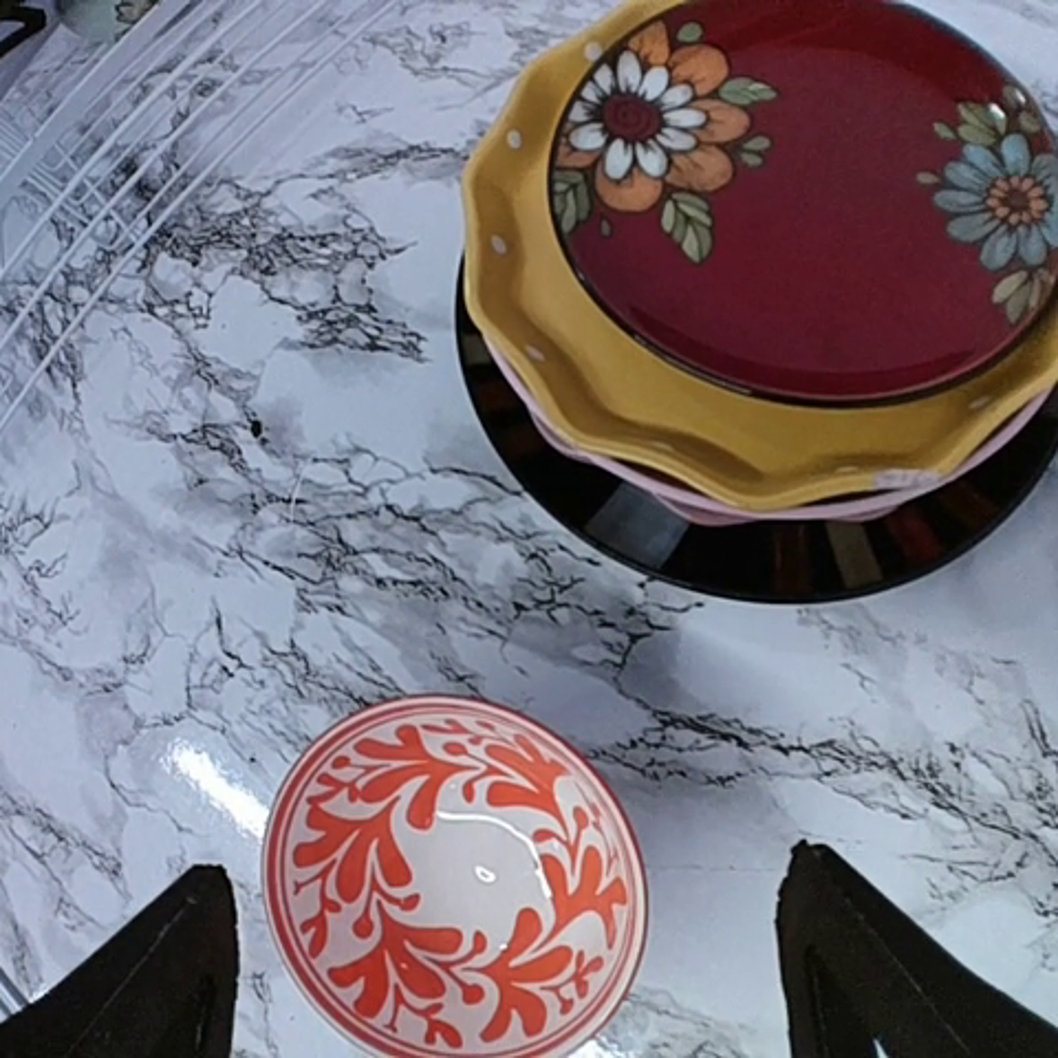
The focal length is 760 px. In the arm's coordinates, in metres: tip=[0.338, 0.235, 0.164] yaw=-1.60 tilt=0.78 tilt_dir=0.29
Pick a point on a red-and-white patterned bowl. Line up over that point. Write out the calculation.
Red-and-white patterned bowl: pixel (455, 869)
Going straight down, the gripper lands at: (613, 818)
Offset right in the image: about -0.059 m
Offset up in the image: about -0.024 m
Image right, in the arm's axes = (cos(yaw), sin(yaw)) = (cos(-1.60), sin(-1.60)) = (-0.029, -1.000)
Image up, in the arm's axes = (-sin(yaw), cos(yaw)) = (1.000, -0.029)
Move = offset right * image right + offset up * image up = -0.059 * (-0.029, -1.000) + (-0.024) * (1.000, -0.029) = (-0.022, 0.060) m
New position = tip + move = (0.338, 0.235) + (-0.022, 0.060) = (0.316, 0.295) m
Length of the move = sqrt((-0.022)^2 + 0.060^2) = 0.064 m
Already lined up (within 0.02 m)? 0.064 >= 0.02, so no
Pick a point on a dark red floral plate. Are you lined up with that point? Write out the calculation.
Dark red floral plate: pixel (812, 192)
Going straight down, the gripper lands at: (613, 818)
Offset right in the image: about 0.071 m
Offset up in the image: about 0.170 m
Image right, in the arm's axes = (cos(yaw), sin(yaw)) = (cos(-1.60), sin(-1.60)) = (-0.029, -1.000)
Image up, in the arm's axes = (-sin(yaw), cos(yaw)) = (1.000, -0.029)
Move = offset right * image right + offset up * image up = 0.071 * (-0.029, -1.000) + 0.170 * (1.000, -0.029) = (0.168, -0.076) m
New position = tip + move = (0.338, 0.235) + (0.168, -0.076) = (0.506, 0.159) m
Length of the move = sqrt(0.168^2 + (-0.076)^2) = 0.184 m
Lined up (within 0.02 m)? 0.184 >= 0.02, so no
